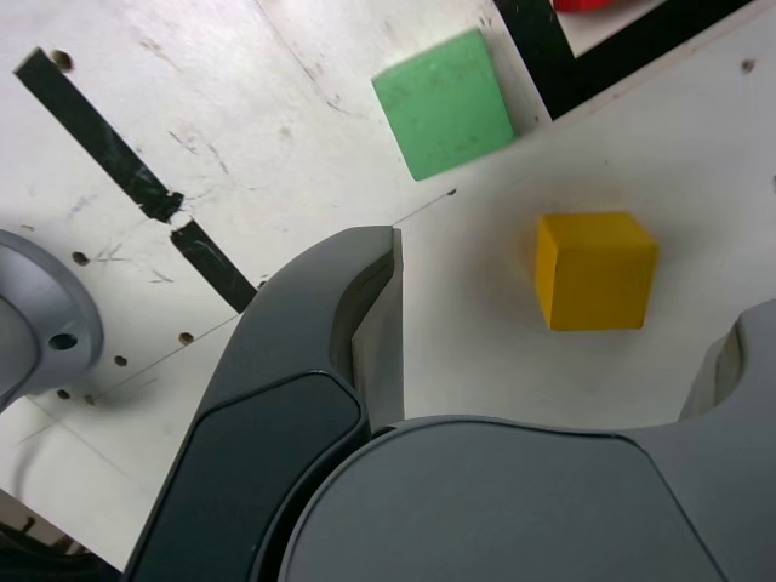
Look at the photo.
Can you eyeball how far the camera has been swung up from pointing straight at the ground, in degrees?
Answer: 30
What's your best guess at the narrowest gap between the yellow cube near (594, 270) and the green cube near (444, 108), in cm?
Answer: 4.6
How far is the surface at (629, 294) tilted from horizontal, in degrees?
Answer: 0
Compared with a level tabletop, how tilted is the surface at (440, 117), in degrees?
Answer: 2
